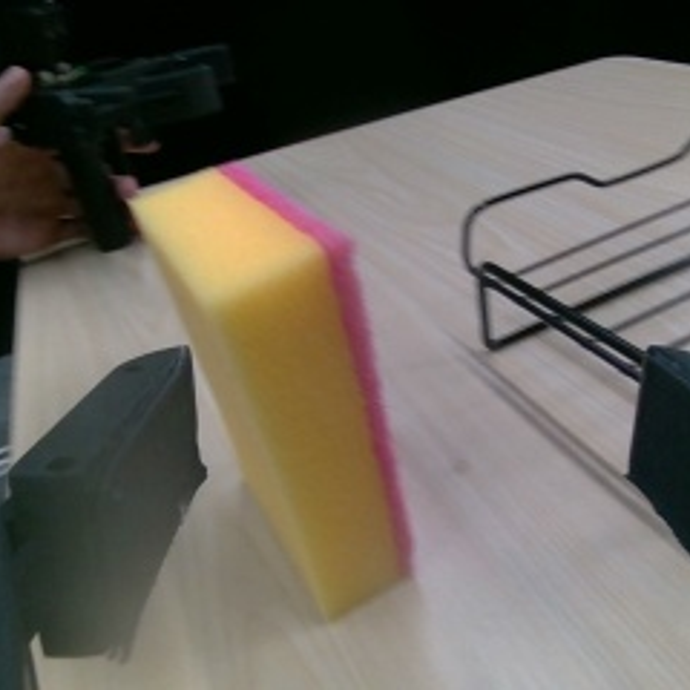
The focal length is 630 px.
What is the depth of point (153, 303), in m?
0.347
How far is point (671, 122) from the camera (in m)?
0.459
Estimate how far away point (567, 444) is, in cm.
21.6
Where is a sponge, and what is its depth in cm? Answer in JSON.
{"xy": [254, 263], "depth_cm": 11.9}
